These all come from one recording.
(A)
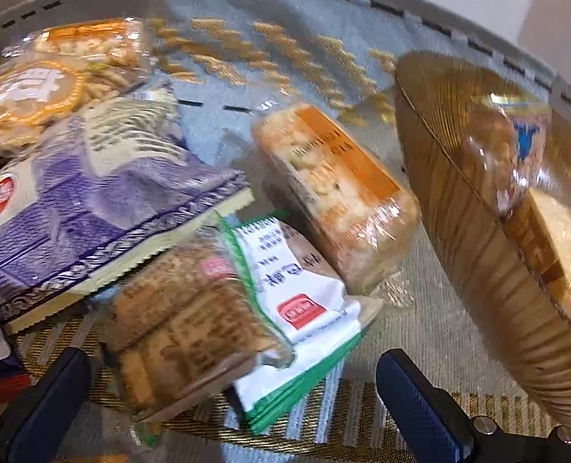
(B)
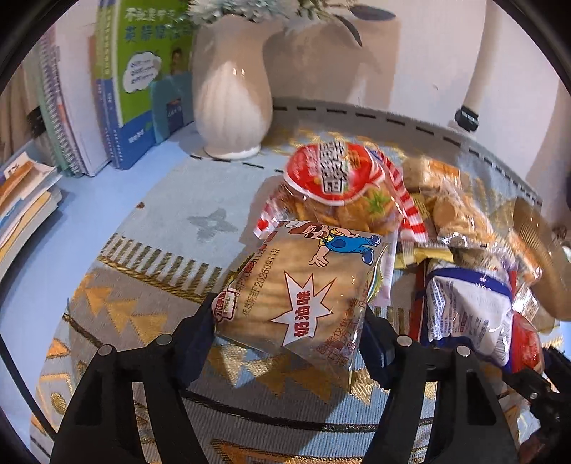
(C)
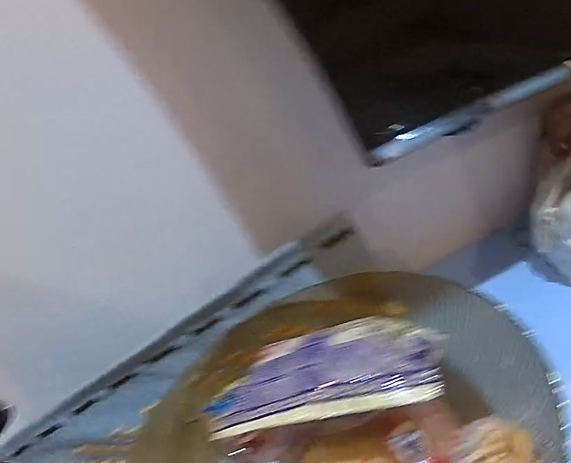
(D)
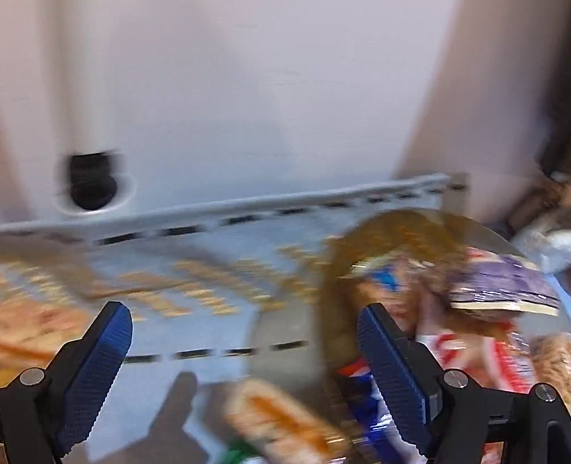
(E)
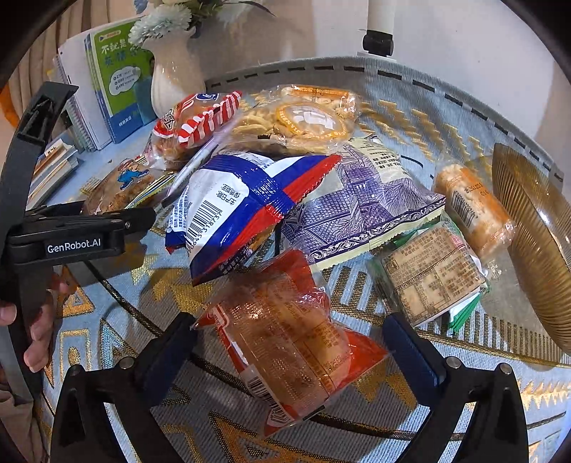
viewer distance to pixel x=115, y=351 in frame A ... 90 mm
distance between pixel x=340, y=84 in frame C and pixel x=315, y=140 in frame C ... 119 mm
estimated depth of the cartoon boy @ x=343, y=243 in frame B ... 114 mm
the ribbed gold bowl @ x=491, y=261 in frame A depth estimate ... 80 mm
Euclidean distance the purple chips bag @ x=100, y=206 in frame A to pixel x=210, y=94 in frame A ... 127 mm
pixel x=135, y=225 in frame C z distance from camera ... 354 mm
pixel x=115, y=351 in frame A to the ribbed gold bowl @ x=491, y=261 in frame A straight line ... 112 mm
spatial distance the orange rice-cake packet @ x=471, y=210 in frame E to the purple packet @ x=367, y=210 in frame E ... 81 mm
